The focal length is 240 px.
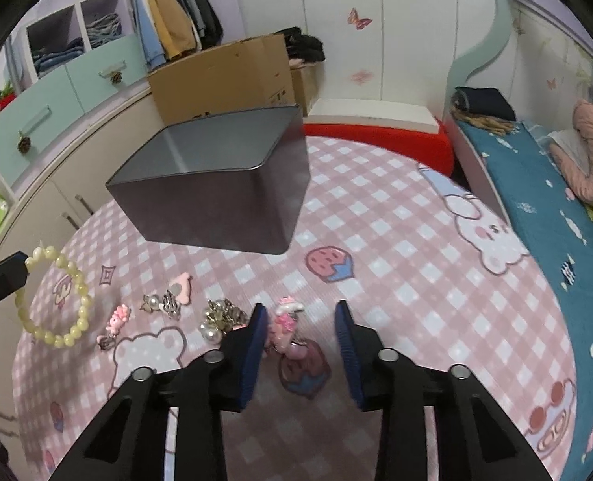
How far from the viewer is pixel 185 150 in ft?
0.592

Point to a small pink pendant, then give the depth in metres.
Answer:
[116, 323], 0.143 metres

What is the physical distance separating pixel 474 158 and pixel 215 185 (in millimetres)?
1054

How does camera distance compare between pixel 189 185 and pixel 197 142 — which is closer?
pixel 189 185

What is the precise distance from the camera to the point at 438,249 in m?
0.148

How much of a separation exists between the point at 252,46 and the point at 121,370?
799 mm

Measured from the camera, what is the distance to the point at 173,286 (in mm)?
152

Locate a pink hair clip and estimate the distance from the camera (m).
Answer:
(181, 286), 0.152 m

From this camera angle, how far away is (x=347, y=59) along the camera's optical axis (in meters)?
1.046

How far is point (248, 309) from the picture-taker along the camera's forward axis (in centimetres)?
14.1

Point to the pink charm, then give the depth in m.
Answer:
(286, 325), 0.119 m

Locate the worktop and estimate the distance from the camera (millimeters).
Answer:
[402,266], 145 millimeters

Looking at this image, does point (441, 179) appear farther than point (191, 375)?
Yes

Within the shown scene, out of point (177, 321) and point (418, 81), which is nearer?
point (177, 321)

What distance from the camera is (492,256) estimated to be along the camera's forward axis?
136mm

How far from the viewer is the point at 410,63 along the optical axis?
951mm

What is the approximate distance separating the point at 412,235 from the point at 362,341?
10.5cm

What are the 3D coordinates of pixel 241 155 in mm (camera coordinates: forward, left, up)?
(133, 32, 49)

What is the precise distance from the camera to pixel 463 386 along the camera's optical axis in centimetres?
5.1

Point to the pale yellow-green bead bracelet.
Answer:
[55,298]

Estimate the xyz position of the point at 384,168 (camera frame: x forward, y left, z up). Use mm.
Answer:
(211, -82, 68)

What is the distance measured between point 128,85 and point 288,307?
3.576ft
